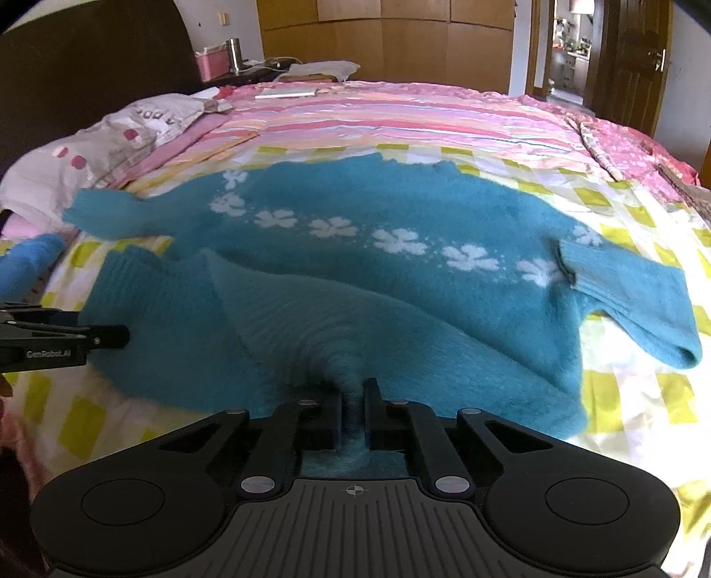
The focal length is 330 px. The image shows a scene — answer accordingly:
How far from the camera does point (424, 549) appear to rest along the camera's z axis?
4.1 cm

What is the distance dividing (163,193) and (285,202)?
0.912 feet

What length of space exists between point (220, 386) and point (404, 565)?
0.599 ft

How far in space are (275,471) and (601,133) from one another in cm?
115.7

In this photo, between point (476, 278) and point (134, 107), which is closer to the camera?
point (476, 278)

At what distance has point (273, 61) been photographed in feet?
4.392

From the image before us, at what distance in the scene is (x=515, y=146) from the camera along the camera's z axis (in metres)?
0.554

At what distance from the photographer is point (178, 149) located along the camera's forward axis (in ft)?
2.161

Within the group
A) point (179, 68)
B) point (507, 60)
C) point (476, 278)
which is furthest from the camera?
point (507, 60)

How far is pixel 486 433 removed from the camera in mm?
75

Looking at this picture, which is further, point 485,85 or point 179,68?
point 485,85

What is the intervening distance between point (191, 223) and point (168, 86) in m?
1.138

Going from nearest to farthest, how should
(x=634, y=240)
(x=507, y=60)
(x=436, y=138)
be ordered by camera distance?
(x=634, y=240), (x=436, y=138), (x=507, y=60)

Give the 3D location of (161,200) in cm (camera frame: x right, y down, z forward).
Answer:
(-30.2, -16.4, 43.0)

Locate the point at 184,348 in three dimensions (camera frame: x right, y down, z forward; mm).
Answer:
(-133, 32, 229)

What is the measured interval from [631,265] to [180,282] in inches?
17.12

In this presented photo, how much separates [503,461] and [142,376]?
0.847 ft

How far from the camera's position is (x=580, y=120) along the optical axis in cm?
77.6

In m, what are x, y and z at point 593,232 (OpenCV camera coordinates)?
(0.284, -0.089, 0.317)

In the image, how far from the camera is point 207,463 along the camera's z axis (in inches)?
2.38

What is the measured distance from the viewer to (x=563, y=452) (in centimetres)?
6.2

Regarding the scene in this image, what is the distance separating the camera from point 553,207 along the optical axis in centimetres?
35.4
